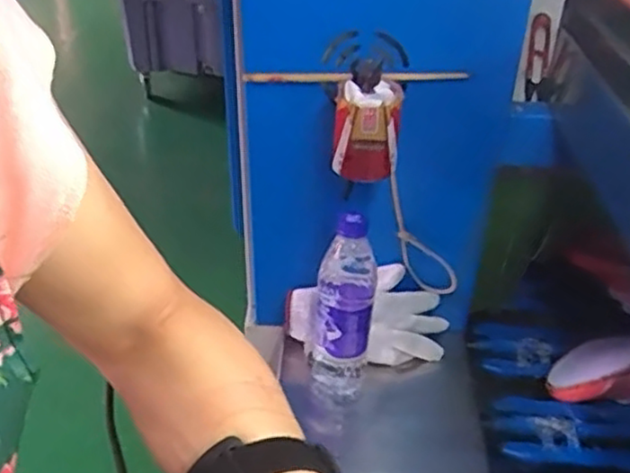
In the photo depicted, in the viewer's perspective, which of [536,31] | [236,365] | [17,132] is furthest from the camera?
[536,31]

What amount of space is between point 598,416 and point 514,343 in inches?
5.39

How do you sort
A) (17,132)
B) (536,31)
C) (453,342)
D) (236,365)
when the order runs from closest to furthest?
(17,132) → (236,365) → (536,31) → (453,342)

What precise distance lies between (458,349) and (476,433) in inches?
4.83

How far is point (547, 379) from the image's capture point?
33.71 inches

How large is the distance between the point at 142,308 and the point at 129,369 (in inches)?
1.65

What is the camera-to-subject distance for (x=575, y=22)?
0.76 metres

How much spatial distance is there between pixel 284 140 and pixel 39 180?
538mm

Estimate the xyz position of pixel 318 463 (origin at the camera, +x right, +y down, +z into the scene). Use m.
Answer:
(0.002, 0.114, 0.340)

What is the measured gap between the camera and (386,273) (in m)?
0.84

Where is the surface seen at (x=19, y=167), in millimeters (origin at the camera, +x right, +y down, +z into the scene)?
(-109, -25, 258)

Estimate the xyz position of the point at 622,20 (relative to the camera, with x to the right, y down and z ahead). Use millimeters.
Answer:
(309, -216, 716)

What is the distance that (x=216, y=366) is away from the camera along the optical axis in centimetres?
36.0

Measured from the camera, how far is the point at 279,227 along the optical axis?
834 mm

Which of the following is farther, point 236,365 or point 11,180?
point 236,365

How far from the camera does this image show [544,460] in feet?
2.55

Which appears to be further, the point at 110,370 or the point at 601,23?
the point at 601,23

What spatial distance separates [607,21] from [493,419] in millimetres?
452

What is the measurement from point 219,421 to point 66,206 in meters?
0.14

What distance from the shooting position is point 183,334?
0.37m

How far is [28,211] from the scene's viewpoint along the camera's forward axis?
265 millimetres

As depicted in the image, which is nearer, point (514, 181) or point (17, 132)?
point (17, 132)

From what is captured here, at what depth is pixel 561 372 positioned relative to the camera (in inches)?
33.11
